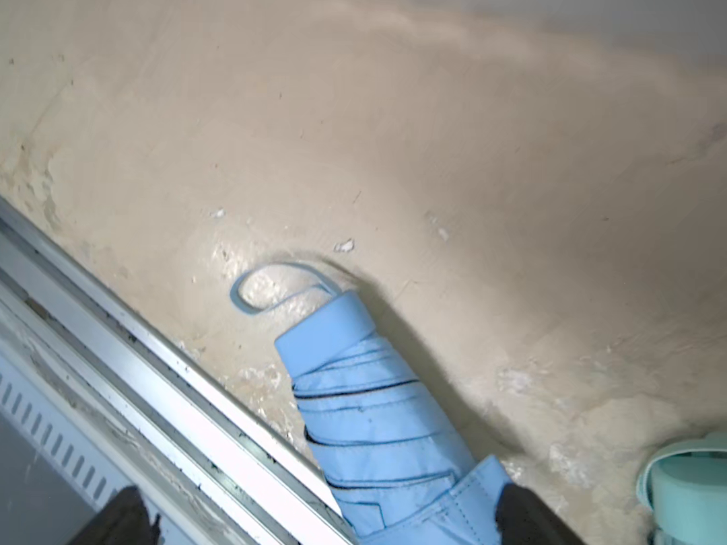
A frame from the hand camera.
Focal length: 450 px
Prompt: distance camera the light blue folded umbrella at column 386, row 453
Use cm.
Response: Approx. 21.1cm

Prompt: distance camera pixel column 449, row 249
Use cm.
Response: Approx. 23.5cm

Prompt: distance camera pixel column 725, row 62
Use cm.
Response: Approx. 20.2cm

Prompt: distance camera pixel column 602, row 243
Use cm.
Response: Approx. 21.8cm

Prompt: distance camera pixel column 534, row 31
Use cm.
Response: Approx. 21.7cm

Prompt: distance camera pixel column 431, row 438
Use cm.
Response: Approx. 21.0cm

Prompt: what depth is pixel column 146, row 164 at
Use cm.
Response: Approx. 27.4cm

